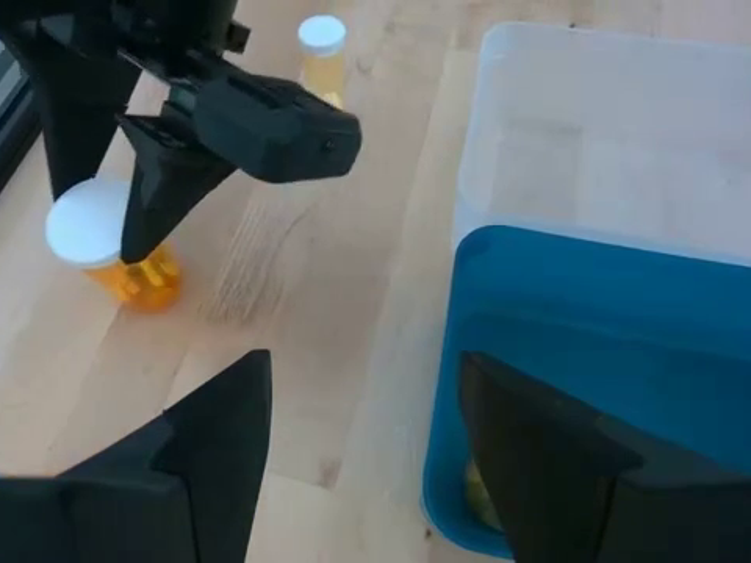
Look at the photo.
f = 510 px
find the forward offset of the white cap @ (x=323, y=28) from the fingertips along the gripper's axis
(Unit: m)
0.215

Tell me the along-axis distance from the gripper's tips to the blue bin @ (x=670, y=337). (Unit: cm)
13.1

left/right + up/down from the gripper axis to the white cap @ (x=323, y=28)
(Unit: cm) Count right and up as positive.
-1.0, 9.4

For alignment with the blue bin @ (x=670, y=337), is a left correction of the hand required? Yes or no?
No.

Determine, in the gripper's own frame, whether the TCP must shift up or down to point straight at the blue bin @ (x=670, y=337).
down

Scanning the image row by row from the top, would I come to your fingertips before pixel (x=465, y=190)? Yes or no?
No.

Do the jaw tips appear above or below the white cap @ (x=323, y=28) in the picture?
Below.

